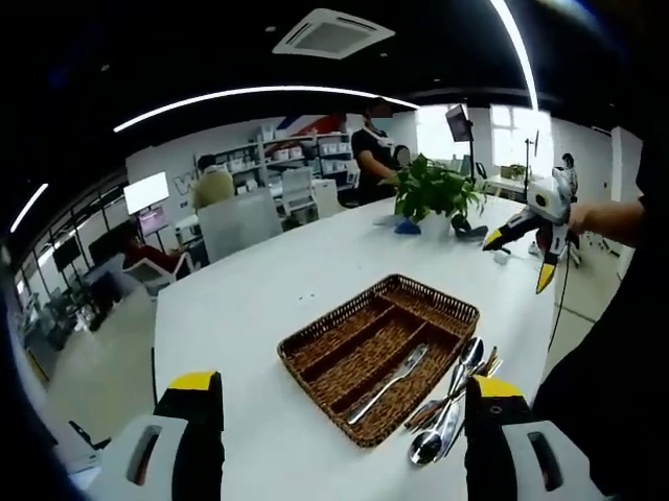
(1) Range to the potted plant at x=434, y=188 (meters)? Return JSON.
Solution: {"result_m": 0.692}
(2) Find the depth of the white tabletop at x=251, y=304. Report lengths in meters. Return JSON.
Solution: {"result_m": 0.607}
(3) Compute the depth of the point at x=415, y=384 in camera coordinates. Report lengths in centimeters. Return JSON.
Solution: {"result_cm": 33.8}
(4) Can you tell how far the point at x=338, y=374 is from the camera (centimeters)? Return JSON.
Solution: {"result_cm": 37.9}
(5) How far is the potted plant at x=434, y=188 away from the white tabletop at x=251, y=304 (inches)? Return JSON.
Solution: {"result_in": 27.9}
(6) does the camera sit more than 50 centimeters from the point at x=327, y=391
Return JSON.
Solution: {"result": false}
